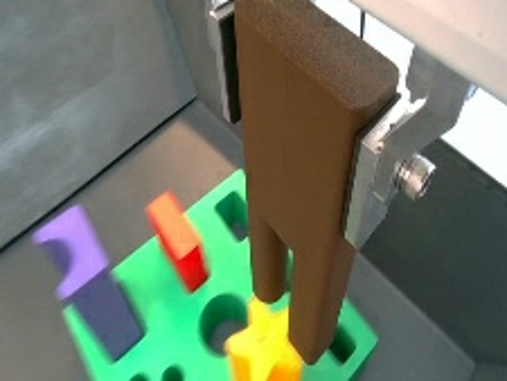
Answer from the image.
The span of the red block from edge to edge is 3.2 centimetres.
Ranking the yellow star-shaped prism and the red block by depth, the farther comes out as the red block.
